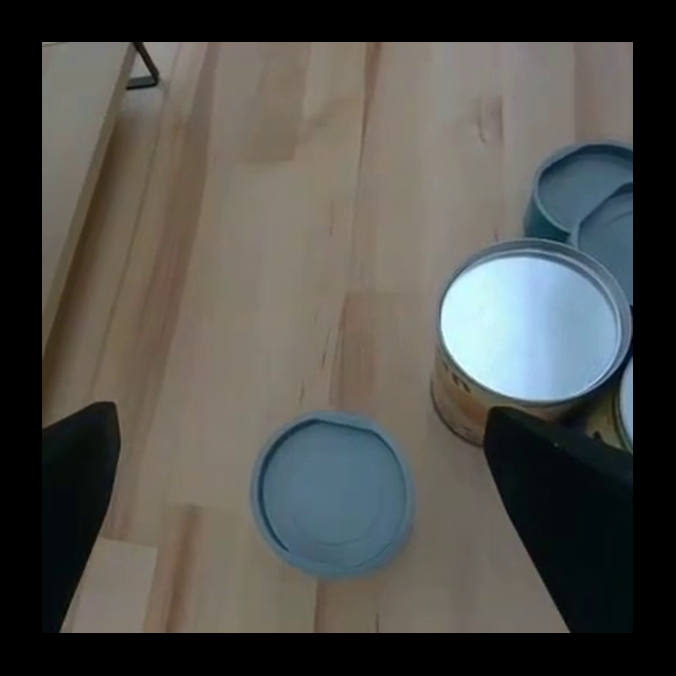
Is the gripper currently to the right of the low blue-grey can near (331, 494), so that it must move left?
no
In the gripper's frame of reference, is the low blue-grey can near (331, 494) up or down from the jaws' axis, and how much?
down: 76 millimetres
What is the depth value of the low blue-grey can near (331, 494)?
216 millimetres
